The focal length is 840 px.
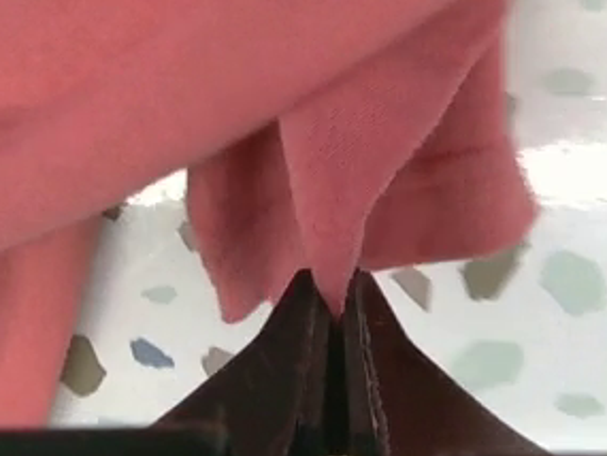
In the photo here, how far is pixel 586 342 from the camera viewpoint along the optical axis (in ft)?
0.678

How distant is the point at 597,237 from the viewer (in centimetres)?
19.6

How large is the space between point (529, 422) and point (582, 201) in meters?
0.062

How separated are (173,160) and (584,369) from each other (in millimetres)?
115

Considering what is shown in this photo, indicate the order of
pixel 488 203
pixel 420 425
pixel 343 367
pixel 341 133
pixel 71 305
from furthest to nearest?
pixel 71 305 > pixel 488 203 > pixel 341 133 > pixel 343 367 > pixel 420 425

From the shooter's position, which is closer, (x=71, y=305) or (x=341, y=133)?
(x=341, y=133)

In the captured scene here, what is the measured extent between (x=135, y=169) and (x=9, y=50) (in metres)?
0.040

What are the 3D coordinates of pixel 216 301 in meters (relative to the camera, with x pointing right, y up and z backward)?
(-0.022, -0.018, -0.213)

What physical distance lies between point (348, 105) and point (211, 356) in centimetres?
8.5

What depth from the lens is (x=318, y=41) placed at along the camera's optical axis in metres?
0.160

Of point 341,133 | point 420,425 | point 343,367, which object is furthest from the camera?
point 341,133

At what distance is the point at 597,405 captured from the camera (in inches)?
8.40

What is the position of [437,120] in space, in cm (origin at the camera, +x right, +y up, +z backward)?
(2.7, 2.2, -16.8)

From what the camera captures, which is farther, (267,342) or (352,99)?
(352,99)

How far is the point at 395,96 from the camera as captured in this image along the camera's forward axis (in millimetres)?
165

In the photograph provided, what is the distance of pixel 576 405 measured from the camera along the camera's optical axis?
0.214 meters

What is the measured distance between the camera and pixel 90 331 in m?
0.220

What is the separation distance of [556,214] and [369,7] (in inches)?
2.82

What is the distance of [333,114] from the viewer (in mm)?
164

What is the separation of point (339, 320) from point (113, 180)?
77 mm

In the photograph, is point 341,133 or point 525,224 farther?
point 525,224

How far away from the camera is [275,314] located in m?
0.121

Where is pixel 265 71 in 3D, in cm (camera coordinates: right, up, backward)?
(-0.7, 3.1, -16.4)
